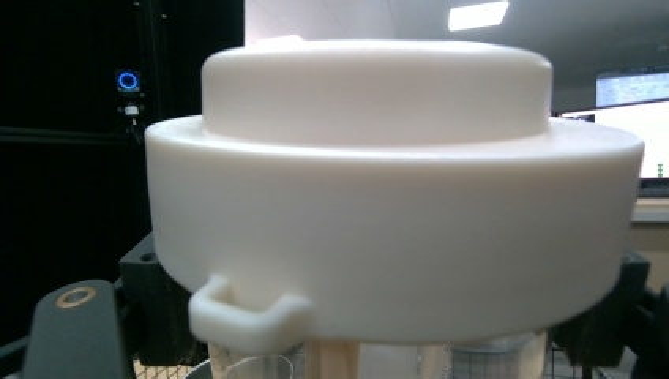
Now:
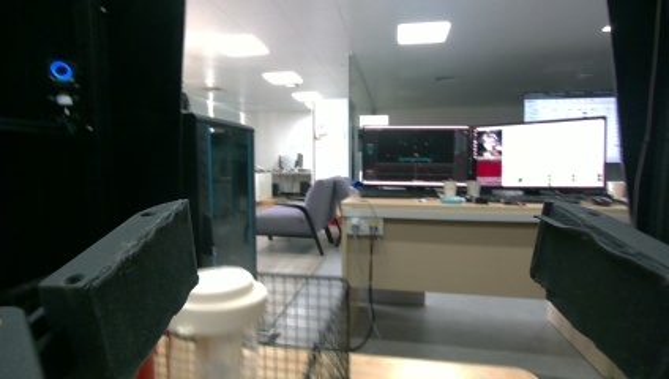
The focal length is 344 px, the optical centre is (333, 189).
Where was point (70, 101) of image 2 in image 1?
[136, 111]
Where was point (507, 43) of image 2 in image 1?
[574, 18]
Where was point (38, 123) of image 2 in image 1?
[109, 136]
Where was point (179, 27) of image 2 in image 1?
[238, 26]
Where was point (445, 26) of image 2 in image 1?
[503, 5]
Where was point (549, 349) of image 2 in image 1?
out of view
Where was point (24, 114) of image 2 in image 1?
[96, 127]
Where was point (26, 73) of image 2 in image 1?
[96, 86]
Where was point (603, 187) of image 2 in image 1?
out of view
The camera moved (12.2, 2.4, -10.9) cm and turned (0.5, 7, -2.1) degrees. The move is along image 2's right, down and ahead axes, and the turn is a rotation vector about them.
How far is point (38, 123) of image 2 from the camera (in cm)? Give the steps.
In image 1: (109, 136)
Lens distortion: small
Without the rotation = (109, 136) rotated by (-0.5, -7, 2.1) degrees = (46, 124)
Disparity in x = 46 - 38 = 8 px, too small to triangulate
Estimated depth ~ 116.8 cm
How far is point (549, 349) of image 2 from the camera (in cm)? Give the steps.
In image 1: out of view, so can't triangulate
Estimated depth ~ 171.7 cm
